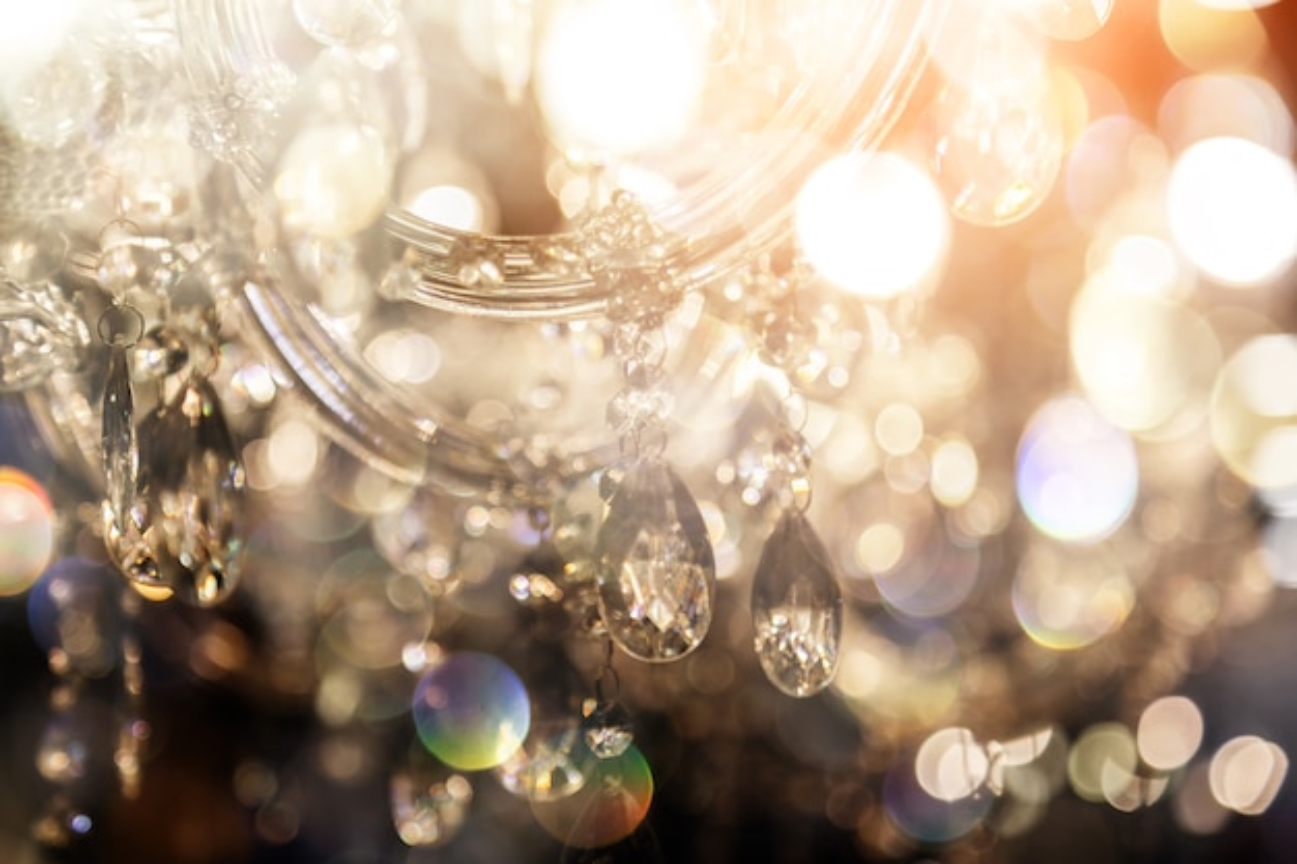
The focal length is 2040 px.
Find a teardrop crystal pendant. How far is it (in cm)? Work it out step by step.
Location: (123, 452)
Endpoints: (114, 307), (131, 579)
Size in pixels = √((131 − 114)² + (579 − 307)²) = 273 px
True size ≈ 6.1 cm
Depth = focal length × true size ÷ size in pixels = 2040 × 6.1 ÷ 273 = 45.6 cm
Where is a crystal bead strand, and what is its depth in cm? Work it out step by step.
Location: (649, 487)
Endpoints: (624, 193), (657, 661)
Size in pixels = √((657 − 624)² + (661 − 193)²) = 469 px
True size ≈ 11.0 cm
Depth = focal length × true size ÷ size in pixels = 2040 × 11.0 ÷ 469 = 47.8 cm
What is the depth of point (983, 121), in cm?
47.5
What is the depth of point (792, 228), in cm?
51.7
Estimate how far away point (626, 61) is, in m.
0.523
